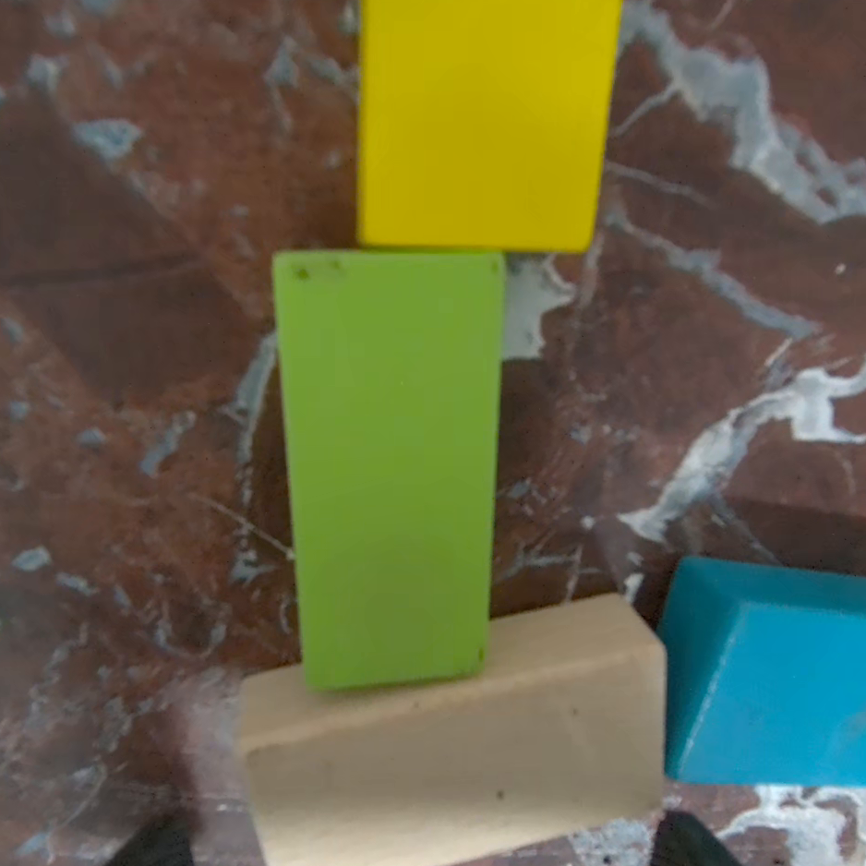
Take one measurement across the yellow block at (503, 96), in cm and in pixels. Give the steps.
Real size ≈ 2.5 cm
Endpoints: (361, 94), (610, 98)
Apparent size = √((610 − 361)² + (98 − 94)²) = 249 px
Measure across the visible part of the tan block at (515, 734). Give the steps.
Real size ≈ 5.9 cm
Endpoints: (247, 796), (664, 701)
Apparent size = √((664 − 247)² + (796 − 701)²) = 428 px
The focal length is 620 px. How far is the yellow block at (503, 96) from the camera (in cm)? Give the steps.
Distance from the camera = focal length × real size ÷ apparent size = 620 × 2.5 ÷ 249 = 6.2 cm
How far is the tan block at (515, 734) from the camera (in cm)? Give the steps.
Distance from the camera = focal length × real size ÷ apparent size = 620 × 5.9 ÷ 428 = 8.5 cm
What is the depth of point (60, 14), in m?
0.063
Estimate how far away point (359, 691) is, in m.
0.084
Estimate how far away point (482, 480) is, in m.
0.074
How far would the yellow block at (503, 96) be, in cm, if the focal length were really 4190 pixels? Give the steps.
Distance from the camera = focal length × real size ÷ apparent size = 4190 × 2.5 ÷ 249 = 42.1 cm
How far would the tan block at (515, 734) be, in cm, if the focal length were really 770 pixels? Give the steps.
Distance from the camera = focal length × real size ÷ apparent size = 770 × 5.9 ÷ 428 = 10.6 cm
